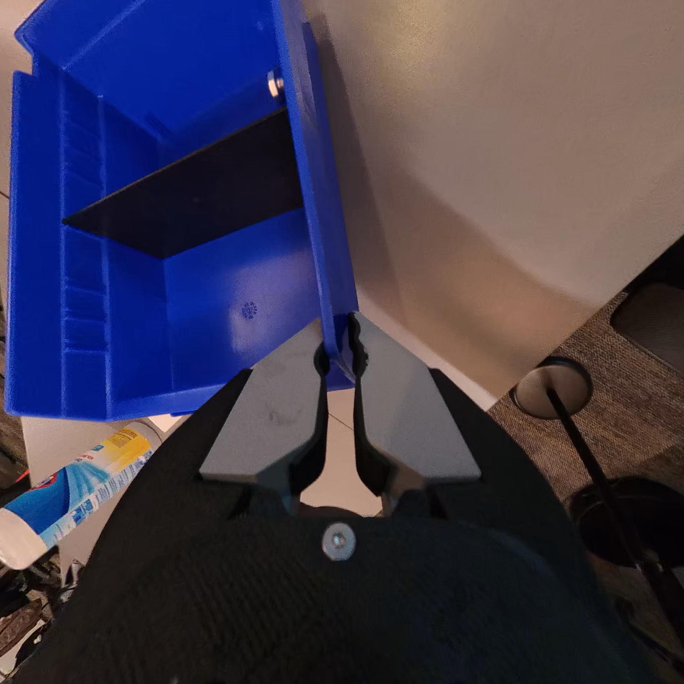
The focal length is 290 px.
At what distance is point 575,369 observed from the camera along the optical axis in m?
0.910

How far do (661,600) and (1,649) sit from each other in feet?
19.490

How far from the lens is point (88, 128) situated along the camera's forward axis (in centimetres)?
24.4

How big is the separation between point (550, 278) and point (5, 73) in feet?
2.132

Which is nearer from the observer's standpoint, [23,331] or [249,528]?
[249,528]

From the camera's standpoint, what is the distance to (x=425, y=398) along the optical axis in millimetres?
84

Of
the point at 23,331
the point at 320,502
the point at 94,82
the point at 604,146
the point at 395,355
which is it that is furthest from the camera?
the point at 320,502

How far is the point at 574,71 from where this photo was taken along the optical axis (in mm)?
199

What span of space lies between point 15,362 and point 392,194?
30.3cm

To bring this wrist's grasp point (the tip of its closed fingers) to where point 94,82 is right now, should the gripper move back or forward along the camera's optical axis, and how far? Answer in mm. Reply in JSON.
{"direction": "forward", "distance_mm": 90}

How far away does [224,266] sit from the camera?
0.833 feet

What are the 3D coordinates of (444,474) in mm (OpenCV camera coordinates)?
(23, 30, 64)

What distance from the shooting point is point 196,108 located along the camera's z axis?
10.61 inches

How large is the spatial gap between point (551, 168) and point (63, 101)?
0.389m

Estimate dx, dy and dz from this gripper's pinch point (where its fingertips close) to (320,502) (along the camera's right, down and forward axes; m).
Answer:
(-0.035, 0.275, 0.313)

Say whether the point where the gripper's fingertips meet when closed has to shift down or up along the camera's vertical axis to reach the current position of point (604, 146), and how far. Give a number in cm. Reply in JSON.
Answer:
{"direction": "up", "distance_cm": 12.7}

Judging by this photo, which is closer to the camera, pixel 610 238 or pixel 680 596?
pixel 610 238

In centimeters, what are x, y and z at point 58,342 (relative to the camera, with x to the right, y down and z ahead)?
(-19.9, 0.1, 20.1)

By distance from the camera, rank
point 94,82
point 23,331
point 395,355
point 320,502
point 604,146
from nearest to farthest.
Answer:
point 395,355 → point 23,331 → point 604,146 → point 94,82 → point 320,502

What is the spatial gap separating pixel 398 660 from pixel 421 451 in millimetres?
37

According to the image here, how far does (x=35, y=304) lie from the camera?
7.66 inches

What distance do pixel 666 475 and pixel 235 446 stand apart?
5.005 ft

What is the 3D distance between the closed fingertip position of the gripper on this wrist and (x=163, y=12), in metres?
0.263

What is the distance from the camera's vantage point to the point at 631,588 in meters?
1.180

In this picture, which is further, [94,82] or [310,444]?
[94,82]

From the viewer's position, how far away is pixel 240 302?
245mm

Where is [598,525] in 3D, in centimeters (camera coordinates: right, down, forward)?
(93.0, 66.6, 104.1)
